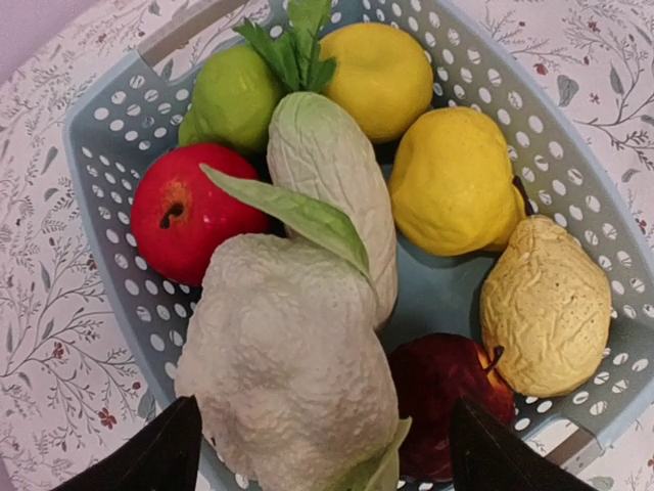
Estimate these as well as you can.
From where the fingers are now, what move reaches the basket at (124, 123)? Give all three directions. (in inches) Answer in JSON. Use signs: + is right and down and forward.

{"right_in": -5.1, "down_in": -2.9, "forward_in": 5.5}

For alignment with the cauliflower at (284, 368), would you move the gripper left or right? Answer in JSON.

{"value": "left"}

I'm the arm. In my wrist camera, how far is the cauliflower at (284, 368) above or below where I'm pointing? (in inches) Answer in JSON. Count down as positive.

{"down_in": -0.6}

